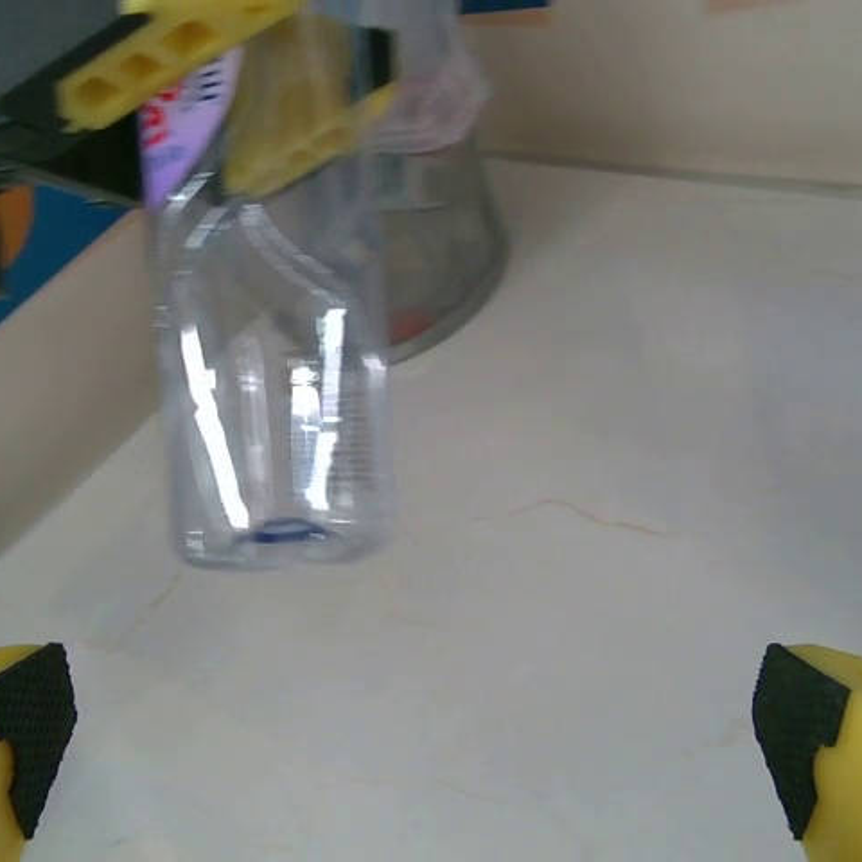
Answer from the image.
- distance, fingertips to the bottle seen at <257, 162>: 12.9 cm
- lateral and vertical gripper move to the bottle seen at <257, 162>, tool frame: left 3.8 cm, up 5.4 cm
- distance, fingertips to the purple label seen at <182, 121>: 13.9 cm
